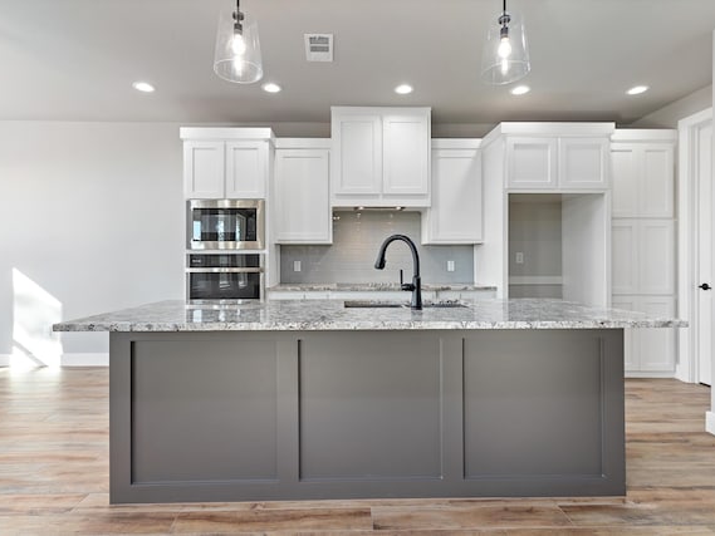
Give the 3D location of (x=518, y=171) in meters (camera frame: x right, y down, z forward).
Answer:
(1.44, -0.87, 4.00)

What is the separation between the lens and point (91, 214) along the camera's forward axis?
15.7 ft

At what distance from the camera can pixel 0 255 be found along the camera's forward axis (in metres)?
4.76

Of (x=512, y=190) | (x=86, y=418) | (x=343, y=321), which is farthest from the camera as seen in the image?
(x=512, y=190)

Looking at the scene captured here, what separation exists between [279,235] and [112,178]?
203cm

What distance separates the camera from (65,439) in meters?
2.77

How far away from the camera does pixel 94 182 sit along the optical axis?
4771 millimetres

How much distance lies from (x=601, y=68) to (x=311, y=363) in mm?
3281

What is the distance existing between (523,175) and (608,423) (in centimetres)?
253

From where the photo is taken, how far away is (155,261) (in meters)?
4.81

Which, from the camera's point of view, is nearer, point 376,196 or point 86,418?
point 86,418

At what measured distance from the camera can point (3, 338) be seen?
474cm

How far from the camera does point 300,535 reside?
1.77m

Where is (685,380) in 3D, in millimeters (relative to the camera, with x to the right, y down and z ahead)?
(3007, 1037, 4111)

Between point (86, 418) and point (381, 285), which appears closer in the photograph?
point (86, 418)

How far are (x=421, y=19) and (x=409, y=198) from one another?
71.2 inches

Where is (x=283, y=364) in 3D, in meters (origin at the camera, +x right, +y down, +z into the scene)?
(-0.33, 0.43, 1.98)

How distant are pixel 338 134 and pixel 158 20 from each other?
1.85 meters

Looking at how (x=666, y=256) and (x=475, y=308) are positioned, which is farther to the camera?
(x=666, y=256)

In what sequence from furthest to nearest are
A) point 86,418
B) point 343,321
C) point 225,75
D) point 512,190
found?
point 512,190
point 86,418
point 225,75
point 343,321

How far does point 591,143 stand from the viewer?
401 cm

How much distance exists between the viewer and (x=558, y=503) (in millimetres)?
2002

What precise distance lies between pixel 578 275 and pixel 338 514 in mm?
3556
